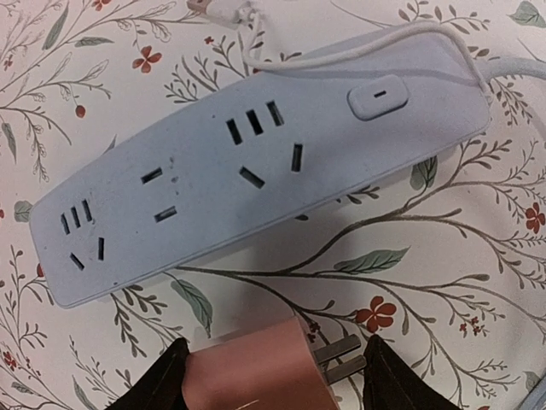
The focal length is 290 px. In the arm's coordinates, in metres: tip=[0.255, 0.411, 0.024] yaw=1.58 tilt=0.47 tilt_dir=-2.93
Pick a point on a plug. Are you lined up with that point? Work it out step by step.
Plug: pixel (268, 369)
Where the gripper would land: (277, 353)
Offset right in the picture ≈ -0.001 m
Offset up in the picture ≈ 0.002 m
Picture right, in the arm's axes = (cos(yaw), sin(yaw)) = (cos(1.58), sin(1.58)) = (-0.009, 1.000)
Picture up, in the arm's axes = (-sin(yaw), cos(yaw)) = (-1.000, -0.009)
Move = offset right × picture right + offset up × picture up = -0.001 × (-0.009, 1.000) + 0.002 × (-1.000, -0.009) = (-0.002, -0.001) m
Goal = tip + move = (0.255, 0.411) + (-0.002, -0.001) = (0.253, 0.410) m
Length of the move = √((-0.002)² + (-0.001)²) = 0.002 m
Lined up (within 0.02 m)? 0.002 < 0.02, so yes
